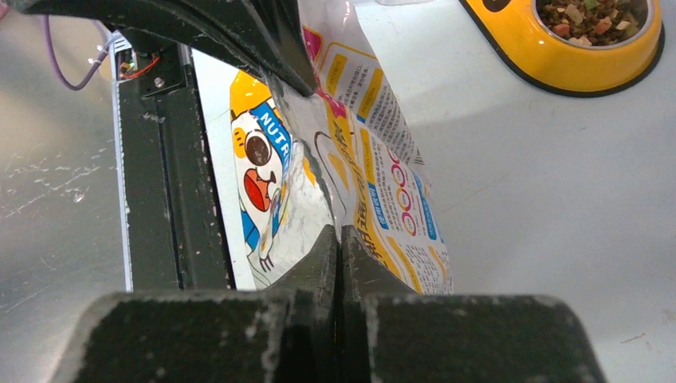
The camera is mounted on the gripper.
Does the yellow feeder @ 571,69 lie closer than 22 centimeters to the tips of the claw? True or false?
false
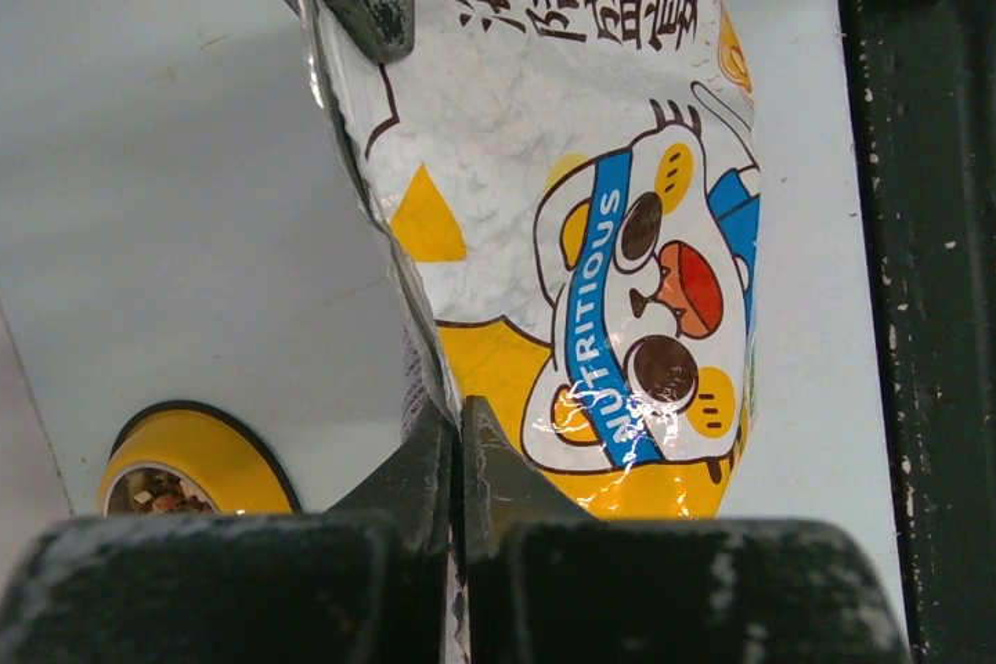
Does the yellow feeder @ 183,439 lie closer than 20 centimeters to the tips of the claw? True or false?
false
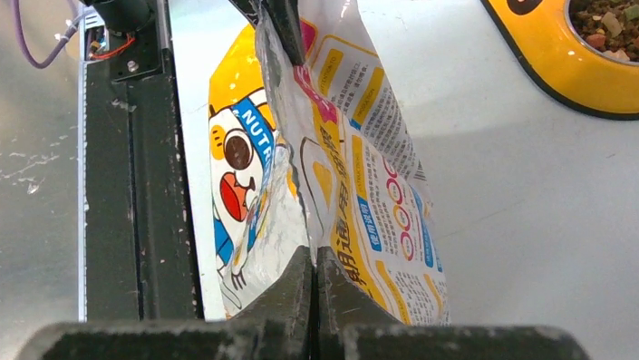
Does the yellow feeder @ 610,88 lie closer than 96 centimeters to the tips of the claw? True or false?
true
